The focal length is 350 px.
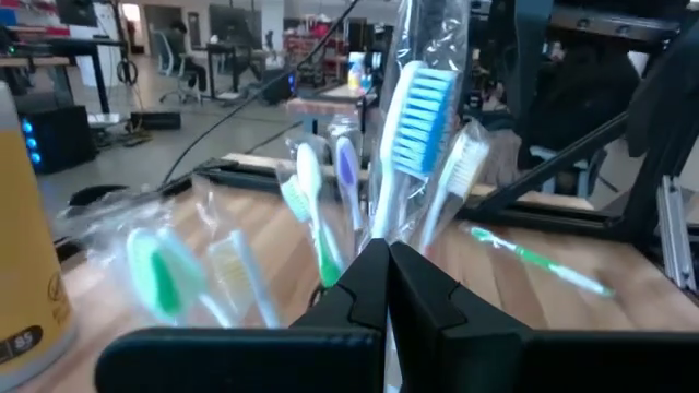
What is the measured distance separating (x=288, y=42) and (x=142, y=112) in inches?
84.48

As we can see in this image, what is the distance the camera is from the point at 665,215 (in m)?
0.471

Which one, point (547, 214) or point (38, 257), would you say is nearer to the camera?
point (38, 257)

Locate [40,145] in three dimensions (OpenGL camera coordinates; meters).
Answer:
(-2.470, 0.426, -2.777)

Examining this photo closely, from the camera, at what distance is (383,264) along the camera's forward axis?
86mm

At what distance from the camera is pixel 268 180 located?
634 mm

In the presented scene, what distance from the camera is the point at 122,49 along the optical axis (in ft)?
12.781

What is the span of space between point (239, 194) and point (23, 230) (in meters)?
0.368

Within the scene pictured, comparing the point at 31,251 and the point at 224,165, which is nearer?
the point at 31,251

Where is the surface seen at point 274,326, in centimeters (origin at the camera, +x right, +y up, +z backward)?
(-3.5, -5.7, -15.9)

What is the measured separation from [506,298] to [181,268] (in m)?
0.366

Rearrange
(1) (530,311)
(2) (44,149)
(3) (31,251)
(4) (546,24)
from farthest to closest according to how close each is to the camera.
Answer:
1. (2) (44,149)
2. (1) (530,311)
3. (3) (31,251)
4. (4) (546,24)

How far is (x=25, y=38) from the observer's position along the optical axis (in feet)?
9.945

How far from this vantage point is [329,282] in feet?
0.761

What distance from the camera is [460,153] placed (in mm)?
173

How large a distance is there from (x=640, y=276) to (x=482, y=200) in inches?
8.74

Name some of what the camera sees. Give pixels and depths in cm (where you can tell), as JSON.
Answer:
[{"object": "clear wrapper", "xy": [384, 223]}, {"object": "blue-headed toothbrush", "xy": [418, 120], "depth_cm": 14.3}]

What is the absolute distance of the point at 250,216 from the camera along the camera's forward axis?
1.772 feet
